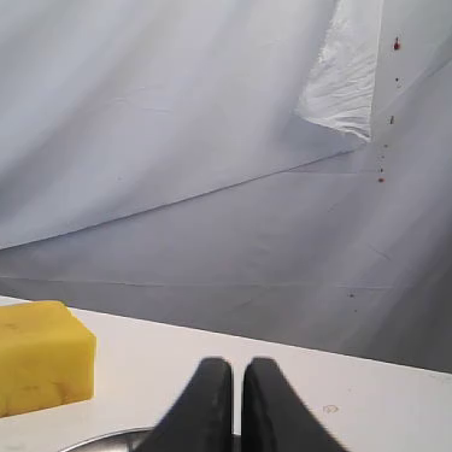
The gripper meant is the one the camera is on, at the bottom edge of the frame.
Operator: Must the jaws be moved left so they line up with the sponge? Answer yes or no.
Robot: Yes
Operator: Compute the distance along the gripper's forward axis from the finger tips to the sponge. Reply in plain English.
Robot: Roughly 34.9 cm.
